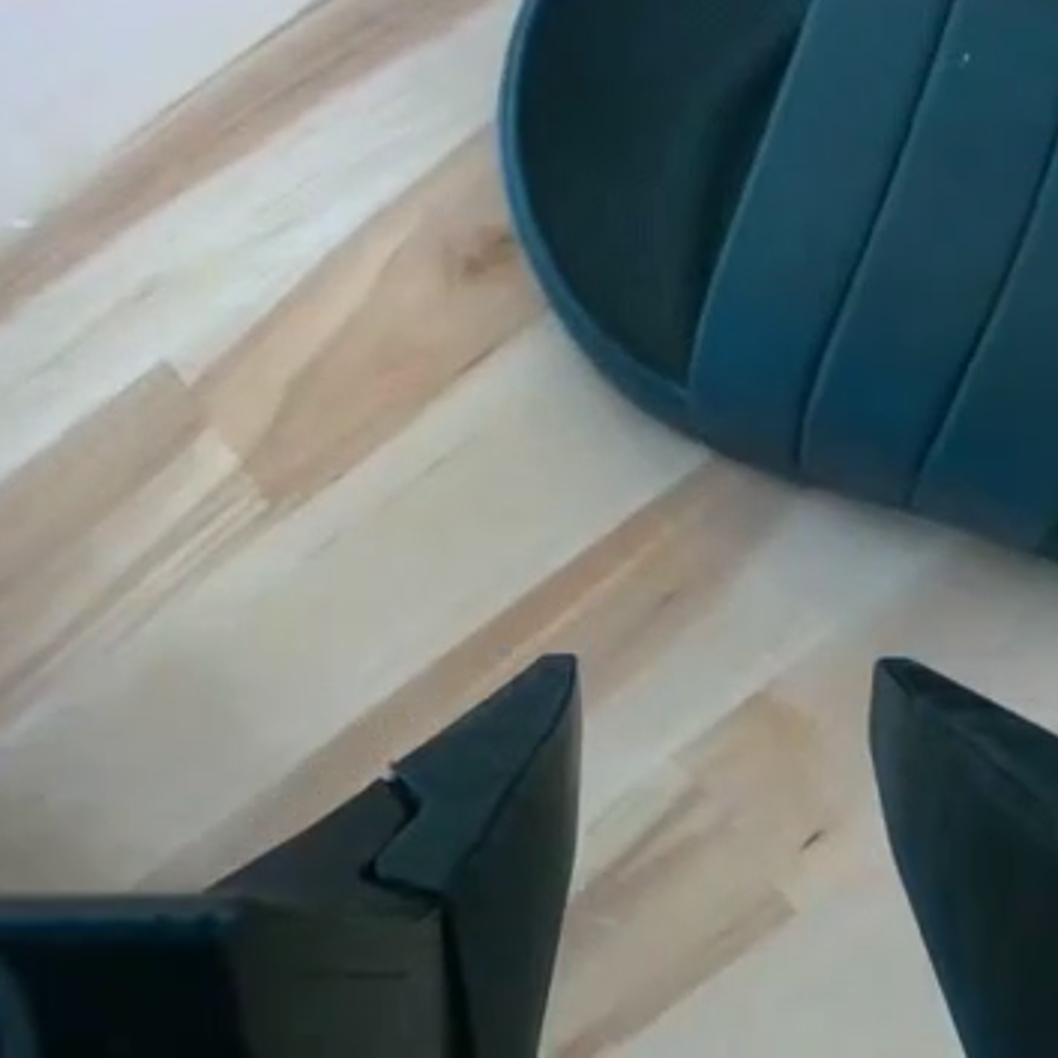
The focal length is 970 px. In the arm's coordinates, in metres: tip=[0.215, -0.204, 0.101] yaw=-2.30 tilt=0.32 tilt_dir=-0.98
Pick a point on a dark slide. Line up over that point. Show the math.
Dark slide: at (915, 250)
Spot straight below the gripper: (649, 597)
Offset right in the picture ≈ 0.037 m
Offset up in the picture ≈ 0.062 m
Picture right, in the arm's axes = (cos(yaw), sin(yaw)) = (cos(-2.30), sin(-2.30)) = (-0.666, -0.746)
Picture up, in the arm's axes = (-sin(yaw), cos(yaw)) = (0.746, -0.666)
Move = offset right × picture right + offset up × picture up = 0.037 × (-0.666, -0.746) + 0.062 × (0.746, -0.666) = (0.022, -0.069) m
Goal = tip + move = (0.215, -0.204) + (0.022, -0.069) = (0.237, -0.273) m
Length of the move = √(0.022² + (-0.069)²) = 0.072 m
Lined up before moving (within 0.02 m)? 0.072 ≥ 0.02, so no
